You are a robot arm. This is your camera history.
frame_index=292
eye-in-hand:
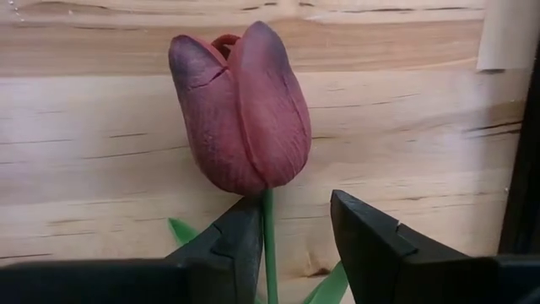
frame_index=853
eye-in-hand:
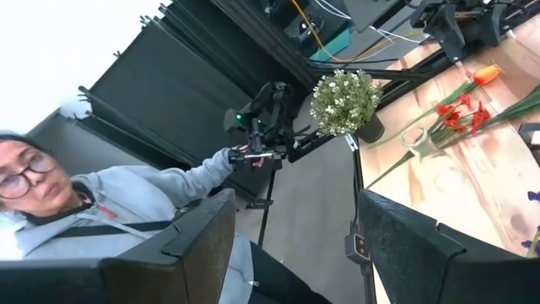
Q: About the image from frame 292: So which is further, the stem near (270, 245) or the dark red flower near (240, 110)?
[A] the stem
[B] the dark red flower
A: A
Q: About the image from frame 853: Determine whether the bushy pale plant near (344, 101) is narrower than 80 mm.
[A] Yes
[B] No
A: B
